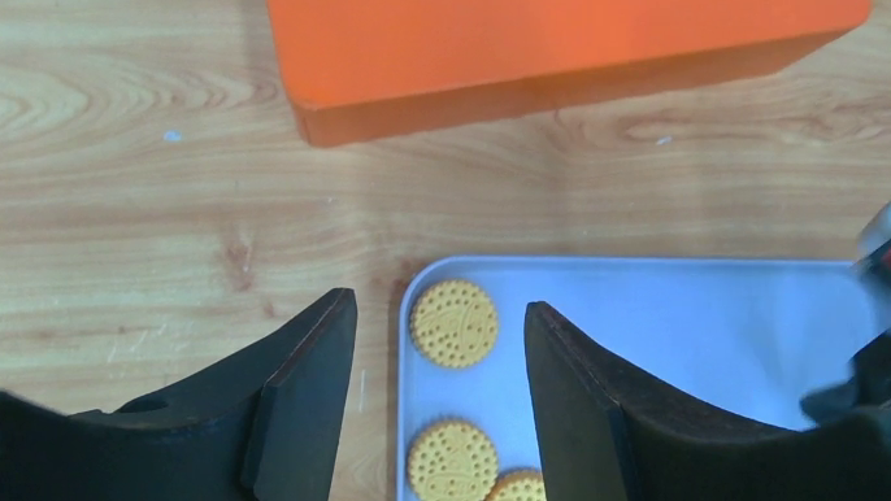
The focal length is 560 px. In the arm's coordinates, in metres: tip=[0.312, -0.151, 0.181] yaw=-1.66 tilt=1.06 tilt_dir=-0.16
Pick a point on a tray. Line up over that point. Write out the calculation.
Tray: pixel (746, 330)
Where the gripper would land: (401, 325)
Gap right in the picture ≈ 0.211 m
Gap up in the picture ≈ 0.003 m
Picture right, in the arm's axes = (cos(yaw), sin(yaw)) = (cos(-1.66), sin(-1.66)) = (-0.089, -0.996)
Picture up, in the arm's axes = (-sin(yaw), cos(yaw)) = (0.996, -0.089)
Move = gap right * picture right + gap up * picture up = 0.211 * (-0.089, -0.996) + 0.003 * (0.996, -0.089) = (-0.016, -0.210) m
Target = tip + move = (0.312, -0.151) + (-0.016, -0.210) = (0.296, -0.361) m
Distance to move = sqrt((-0.016)^2 + (-0.210)^2) = 0.211 m
Lined up to begin with (within 0.02 m)? 0.211 >= 0.02, so no
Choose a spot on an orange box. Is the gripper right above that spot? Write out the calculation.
Orange box: pixel (452, 22)
Where the gripper would land: (401, 325)
Gap right in the picture ≈ 0.016 m
Gap up in the picture ≈ 0.141 m
Picture right, in the arm's axes = (cos(yaw), sin(yaw)) = (cos(-1.66), sin(-1.66)) = (-0.089, -0.996)
Picture up, in the arm's axes = (-sin(yaw), cos(yaw)) = (0.996, -0.089)
Move = gap right * picture right + gap up * picture up = 0.016 * (-0.089, -0.996) + 0.141 * (0.996, -0.089) = (0.139, -0.028) m
Target = tip + move = (0.312, -0.151) + (0.139, -0.028) = (0.451, -0.179) m
Distance to move = sqrt(0.139^2 + (-0.028)^2) = 0.142 m
Lined up (within 0.02 m)? 0.142 >= 0.02, so no
